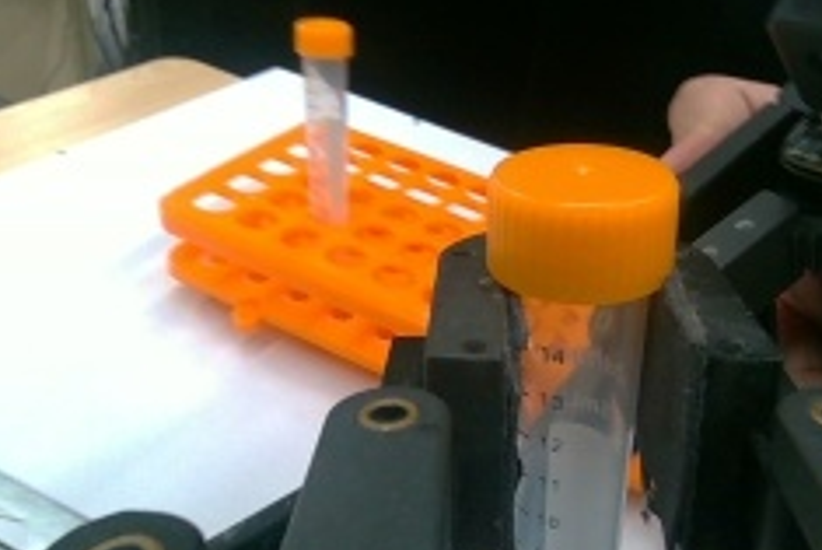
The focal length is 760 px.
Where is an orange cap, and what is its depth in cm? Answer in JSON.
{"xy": [578, 225], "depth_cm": 8.0}
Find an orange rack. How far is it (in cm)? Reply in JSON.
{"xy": [274, 215], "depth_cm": 32.8}
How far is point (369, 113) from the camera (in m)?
0.54
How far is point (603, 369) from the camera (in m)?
0.09
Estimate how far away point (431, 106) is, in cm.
127.1
